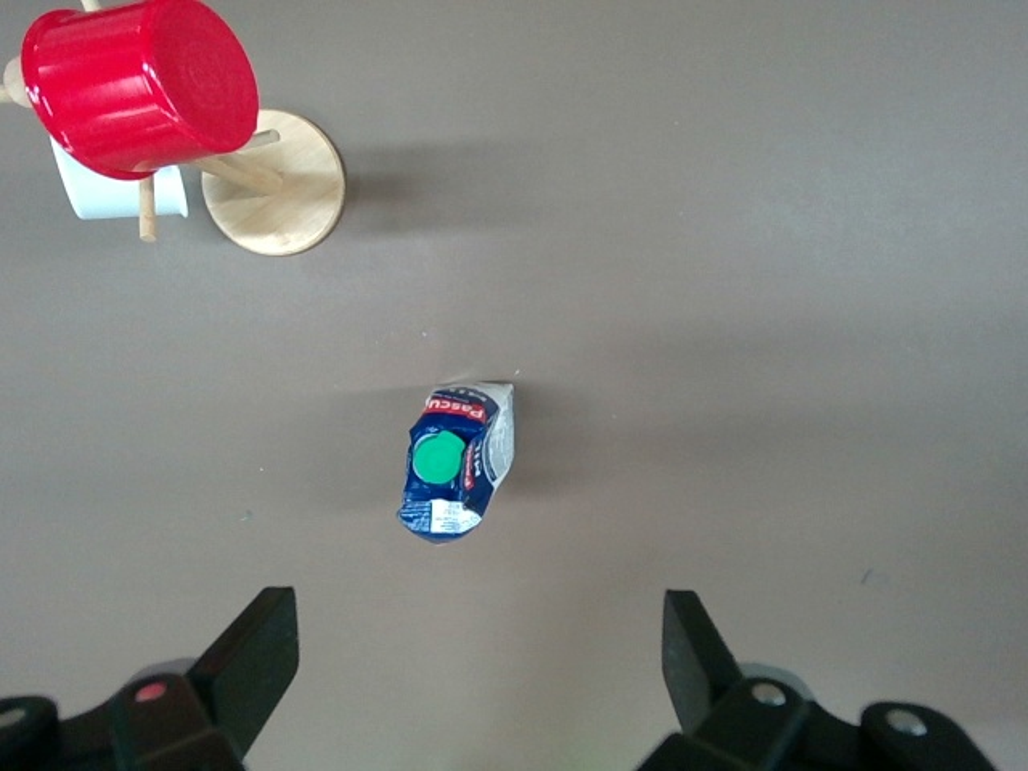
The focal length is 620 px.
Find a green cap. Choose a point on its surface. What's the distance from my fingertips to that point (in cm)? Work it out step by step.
Where the fingertips would meet: pixel (479, 627), depth ~ 16.4 cm
Green cap: pixel (440, 450), depth ~ 41.1 cm
Ahead = object depth - fingertip depth = 41.1 - 16.4 = 24.7 cm
Right of the fingertips ~ -4.1 cm
Down from the fingertips ~ -2.4 cm
Straight-line distance = sqrt(ahead**2 + right**2 + down**2) = sqrt(24.7**2 + (-4.1)**2 + (-2.4)**2) = 25.2 cm
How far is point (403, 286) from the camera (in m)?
0.575
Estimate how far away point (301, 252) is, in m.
0.568
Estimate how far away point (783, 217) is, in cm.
56.8
